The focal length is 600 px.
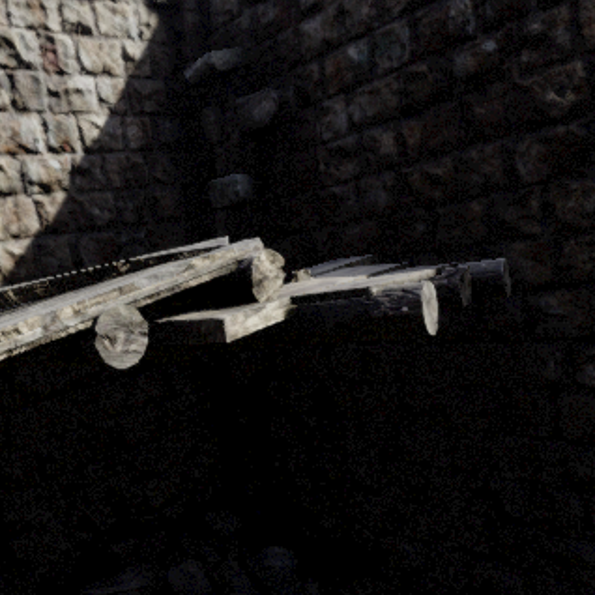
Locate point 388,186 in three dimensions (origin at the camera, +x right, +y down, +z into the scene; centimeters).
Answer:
(92, -117, 683)

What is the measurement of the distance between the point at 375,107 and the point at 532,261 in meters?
2.34

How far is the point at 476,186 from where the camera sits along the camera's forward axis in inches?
244

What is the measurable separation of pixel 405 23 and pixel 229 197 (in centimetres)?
267

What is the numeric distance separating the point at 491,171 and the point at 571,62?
102 cm

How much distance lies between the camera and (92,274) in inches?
161

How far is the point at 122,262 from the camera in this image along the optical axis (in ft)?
13.5

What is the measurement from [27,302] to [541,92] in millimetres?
4687

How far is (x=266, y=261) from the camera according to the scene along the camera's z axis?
3350 millimetres

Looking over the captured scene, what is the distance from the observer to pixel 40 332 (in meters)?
2.43

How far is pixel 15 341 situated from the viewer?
92.4 inches

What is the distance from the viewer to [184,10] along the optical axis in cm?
835

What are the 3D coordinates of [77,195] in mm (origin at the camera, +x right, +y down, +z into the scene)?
(-2743, -1245, 7219)

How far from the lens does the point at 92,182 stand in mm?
7389

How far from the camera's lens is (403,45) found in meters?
6.57

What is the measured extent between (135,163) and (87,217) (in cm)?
108

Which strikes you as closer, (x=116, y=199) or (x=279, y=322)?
(x=279, y=322)

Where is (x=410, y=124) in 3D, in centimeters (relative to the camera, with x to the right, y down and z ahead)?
(109, -174, 659)

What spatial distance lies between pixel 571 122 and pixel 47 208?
542 centimetres
